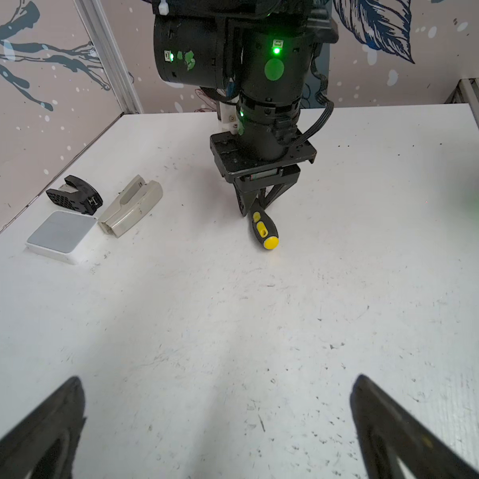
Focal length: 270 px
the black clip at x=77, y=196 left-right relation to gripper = Left.
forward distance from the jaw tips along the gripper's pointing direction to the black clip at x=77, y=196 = 0.356 m.
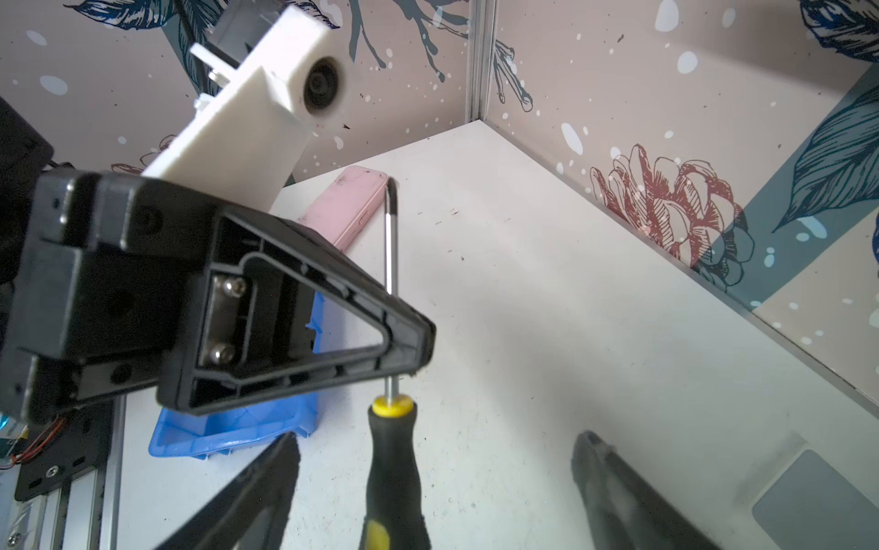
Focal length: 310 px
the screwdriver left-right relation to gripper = Left.
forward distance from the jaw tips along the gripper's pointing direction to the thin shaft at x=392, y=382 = 0.018 m.
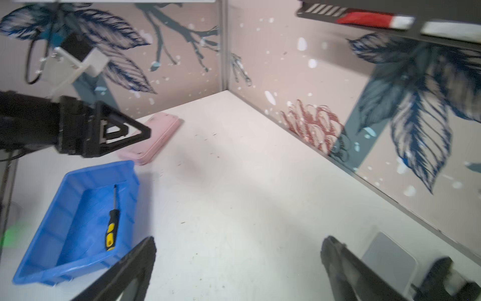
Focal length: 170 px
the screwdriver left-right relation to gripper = Left.
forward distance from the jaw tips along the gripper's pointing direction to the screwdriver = 0.142 m.
